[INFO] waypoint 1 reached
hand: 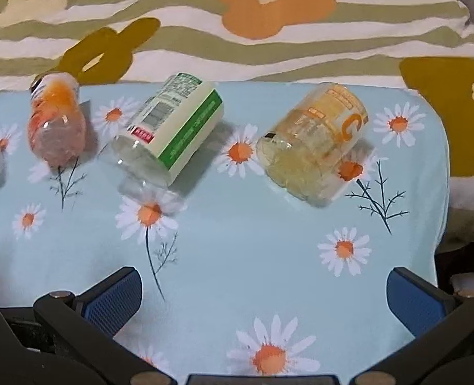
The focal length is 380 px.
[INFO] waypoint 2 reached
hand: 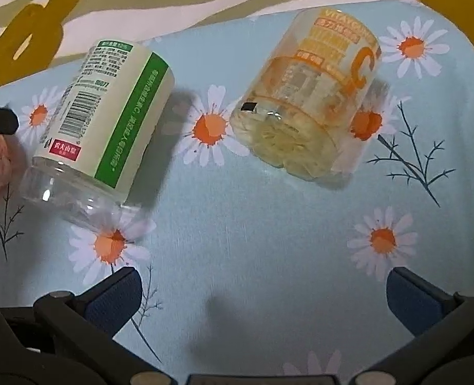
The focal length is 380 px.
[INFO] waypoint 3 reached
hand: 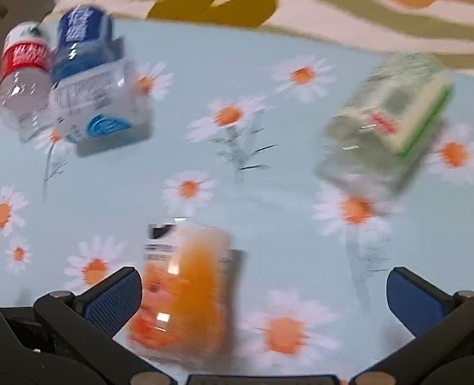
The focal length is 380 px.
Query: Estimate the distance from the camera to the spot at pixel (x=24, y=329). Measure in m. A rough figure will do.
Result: Maybe 0.08 meters.
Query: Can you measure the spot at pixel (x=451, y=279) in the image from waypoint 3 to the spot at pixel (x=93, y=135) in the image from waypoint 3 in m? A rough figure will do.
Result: Estimated: 0.30 meters.
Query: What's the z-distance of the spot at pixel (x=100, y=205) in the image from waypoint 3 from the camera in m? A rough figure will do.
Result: About 0.30 meters from the camera.
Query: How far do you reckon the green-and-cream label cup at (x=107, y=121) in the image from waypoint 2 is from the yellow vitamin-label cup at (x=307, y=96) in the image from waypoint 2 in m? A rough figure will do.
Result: They're about 0.10 meters apart.
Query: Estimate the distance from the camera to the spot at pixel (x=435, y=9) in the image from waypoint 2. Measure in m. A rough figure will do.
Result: I'd estimate 0.31 meters.
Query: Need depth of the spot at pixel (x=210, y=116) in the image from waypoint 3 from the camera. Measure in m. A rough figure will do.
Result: About 0.32 meters from the camera.
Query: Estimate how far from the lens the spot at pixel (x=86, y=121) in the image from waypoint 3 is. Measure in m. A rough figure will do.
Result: Roughly 0.29 meters from the viewpoint.
